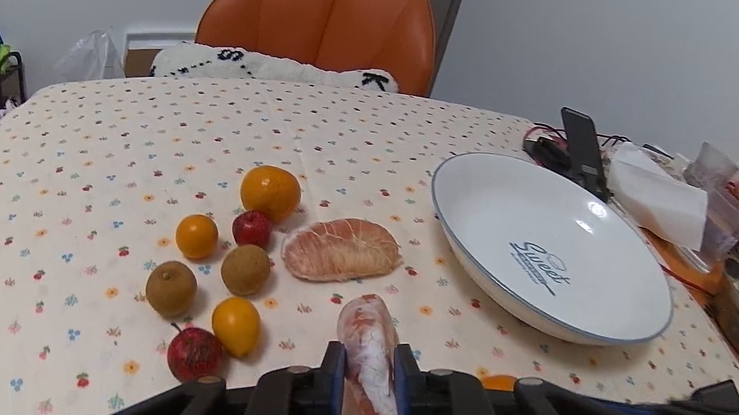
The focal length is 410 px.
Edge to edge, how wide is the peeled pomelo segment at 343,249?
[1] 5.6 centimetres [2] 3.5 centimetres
[2]
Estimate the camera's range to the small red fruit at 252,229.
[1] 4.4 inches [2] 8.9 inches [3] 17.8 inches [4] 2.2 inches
[2]
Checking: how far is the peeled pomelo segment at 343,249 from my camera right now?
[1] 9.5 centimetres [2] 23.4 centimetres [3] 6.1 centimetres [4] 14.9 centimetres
[2]
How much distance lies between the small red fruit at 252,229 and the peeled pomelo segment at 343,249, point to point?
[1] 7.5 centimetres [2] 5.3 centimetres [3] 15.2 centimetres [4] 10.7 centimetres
[2]
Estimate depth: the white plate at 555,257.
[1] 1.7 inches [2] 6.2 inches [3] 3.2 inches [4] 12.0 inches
[4]
